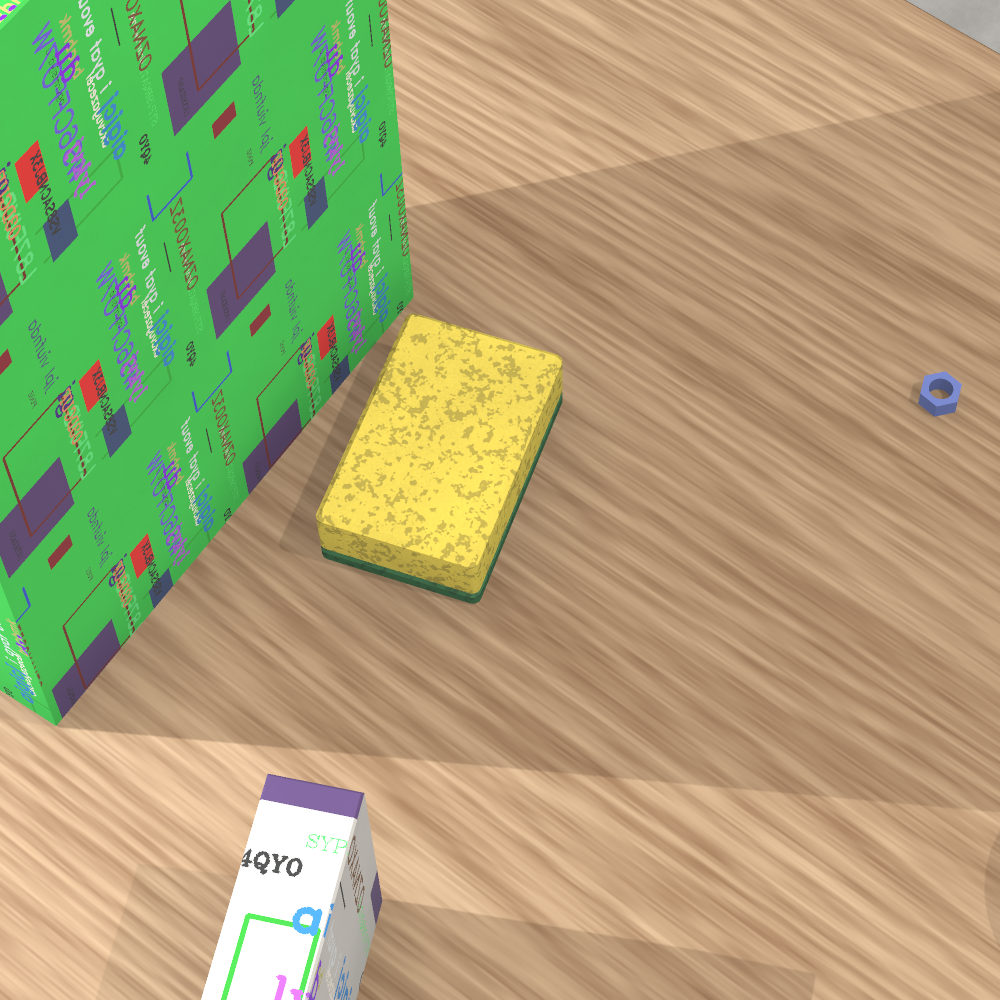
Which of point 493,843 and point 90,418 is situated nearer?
point 90,418

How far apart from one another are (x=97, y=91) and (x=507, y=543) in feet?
0.846

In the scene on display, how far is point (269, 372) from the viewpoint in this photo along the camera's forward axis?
0.859 meters

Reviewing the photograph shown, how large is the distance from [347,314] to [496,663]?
0.423 feet

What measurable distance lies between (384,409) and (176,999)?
20.5 centimetres

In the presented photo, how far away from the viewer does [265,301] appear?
32.68 inches

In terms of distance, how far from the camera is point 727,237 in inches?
37.19

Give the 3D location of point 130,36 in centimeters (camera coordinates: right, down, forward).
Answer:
(-9.5, -11.9, 68.1)

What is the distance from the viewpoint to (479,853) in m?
0.828

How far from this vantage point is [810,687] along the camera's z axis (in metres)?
0.854

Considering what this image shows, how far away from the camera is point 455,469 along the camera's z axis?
866 millimetres

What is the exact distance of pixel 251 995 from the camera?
71.9 centimetres

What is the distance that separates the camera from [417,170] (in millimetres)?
963

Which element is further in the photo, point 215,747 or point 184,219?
point 215,747

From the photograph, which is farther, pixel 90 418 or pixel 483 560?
pixel 483 560

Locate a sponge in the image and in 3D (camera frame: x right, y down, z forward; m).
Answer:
(441,458), at (-0.019, -0.014, 0.869)

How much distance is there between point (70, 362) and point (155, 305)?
0.126 ft

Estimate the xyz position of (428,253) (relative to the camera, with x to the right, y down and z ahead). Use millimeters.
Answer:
(-25, -88, 944)
